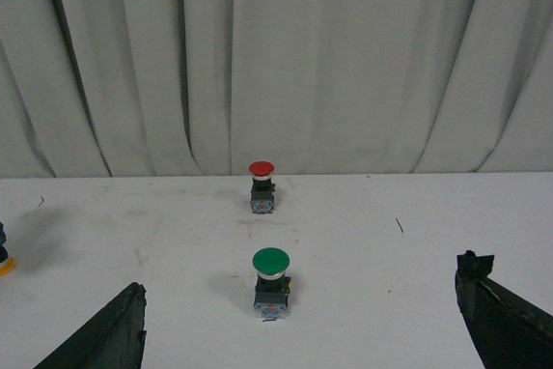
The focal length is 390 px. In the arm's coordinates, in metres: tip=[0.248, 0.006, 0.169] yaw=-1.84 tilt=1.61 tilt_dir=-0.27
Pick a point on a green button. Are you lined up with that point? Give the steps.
Green button: at (270, 261)
Going straight down, the gripper lands: below the image
Offset right in the image ≈ 0.003 m
Offset up in the image ≈ 0.241 m
Image right, in the arm's axes = (cos(yaw), sin(yaw)) = (cos(-1.84), sin(-1.84)) = (-0.266, -0.964)
Image up, in the arm's axes = (-sin(yaw), cos(yaw)) = (0.964, -0.266)
Move = offset right * image right + offset up * image up = 0.003 * (-0.266, -0.964) + 0.241 * (0.964, -0.266) = (0.232, -0.067) m
Goal = tip + move = (0.248, 0.006) + (0.232, -0.067) = (0.480, -0.061) m
Length of the move = sqrt(0.232^2 + (-0.067)^2) = 0.241 m
Lined up (within 0.02 m)? 0.241 >= 0.02, so no
